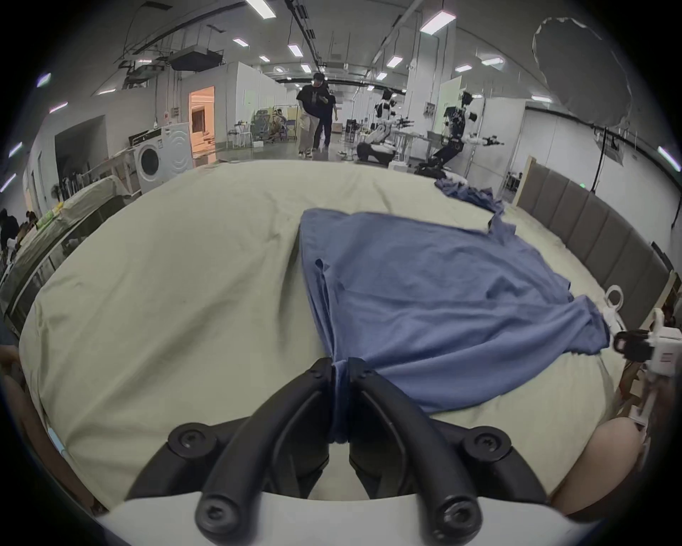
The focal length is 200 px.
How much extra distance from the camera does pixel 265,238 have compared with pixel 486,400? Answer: 16.1 centimetres.
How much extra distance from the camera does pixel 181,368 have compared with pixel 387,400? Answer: 5.7 centimetres.
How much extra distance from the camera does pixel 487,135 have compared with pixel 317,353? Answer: 196.2 centimetres.
